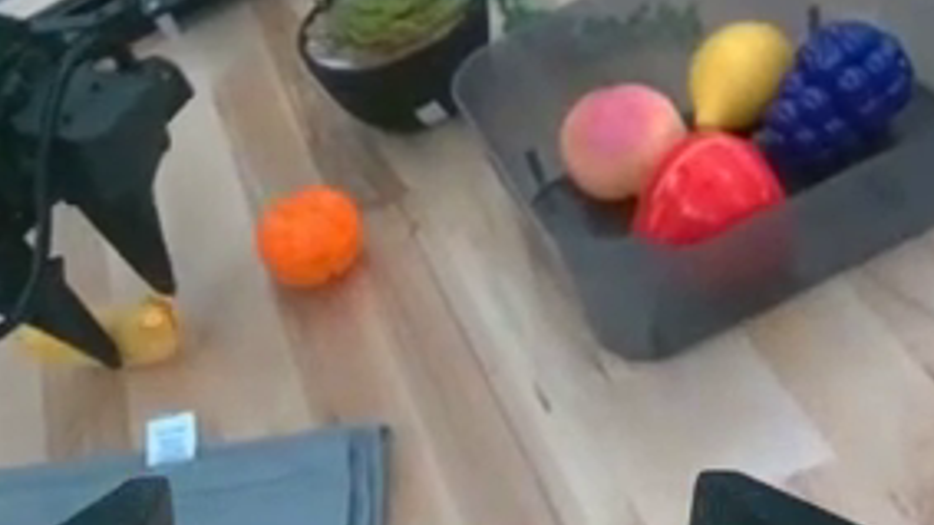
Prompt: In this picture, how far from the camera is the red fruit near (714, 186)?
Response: 402 millimeters

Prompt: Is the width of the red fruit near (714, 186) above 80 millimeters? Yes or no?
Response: no

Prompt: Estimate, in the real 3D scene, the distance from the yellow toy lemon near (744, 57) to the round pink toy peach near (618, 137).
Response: 65 millimeters

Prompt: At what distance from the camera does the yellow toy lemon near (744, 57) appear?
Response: 456 millimeters

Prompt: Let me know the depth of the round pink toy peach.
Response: 453 millimeters

